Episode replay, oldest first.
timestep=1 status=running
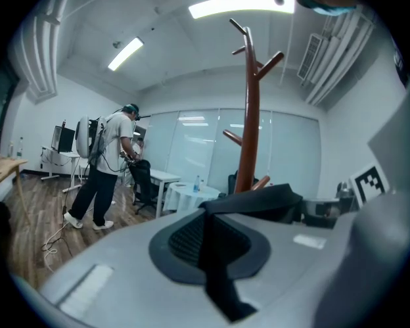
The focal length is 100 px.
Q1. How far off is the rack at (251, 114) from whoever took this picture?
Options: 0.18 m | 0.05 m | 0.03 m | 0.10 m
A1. 0.18 m

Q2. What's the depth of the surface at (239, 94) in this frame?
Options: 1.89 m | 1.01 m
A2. 1.89 m

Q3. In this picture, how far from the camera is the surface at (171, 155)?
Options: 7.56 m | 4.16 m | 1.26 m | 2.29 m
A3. 2.29 m

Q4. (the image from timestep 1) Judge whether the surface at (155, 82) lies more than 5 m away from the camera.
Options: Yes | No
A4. No

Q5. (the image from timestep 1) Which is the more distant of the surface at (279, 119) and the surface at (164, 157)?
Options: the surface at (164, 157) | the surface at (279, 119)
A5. the surface at (164, 157)

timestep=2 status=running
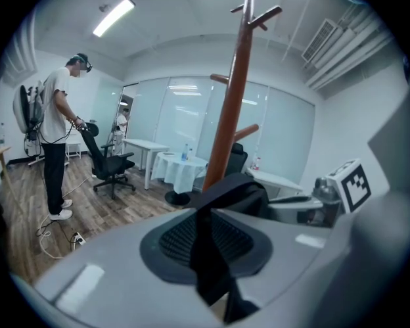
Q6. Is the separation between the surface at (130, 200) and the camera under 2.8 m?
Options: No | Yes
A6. Yes

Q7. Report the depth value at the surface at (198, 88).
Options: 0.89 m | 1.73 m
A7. 1.73 m

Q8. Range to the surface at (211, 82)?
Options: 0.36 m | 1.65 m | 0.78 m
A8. 1.65 m

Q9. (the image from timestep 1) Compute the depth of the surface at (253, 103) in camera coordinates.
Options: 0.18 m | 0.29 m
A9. 0.18 m

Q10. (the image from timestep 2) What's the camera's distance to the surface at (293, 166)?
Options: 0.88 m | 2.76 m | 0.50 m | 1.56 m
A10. 1.56 m

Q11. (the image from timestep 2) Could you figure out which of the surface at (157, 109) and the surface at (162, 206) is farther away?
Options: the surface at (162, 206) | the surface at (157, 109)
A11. the surface at (157, 109)

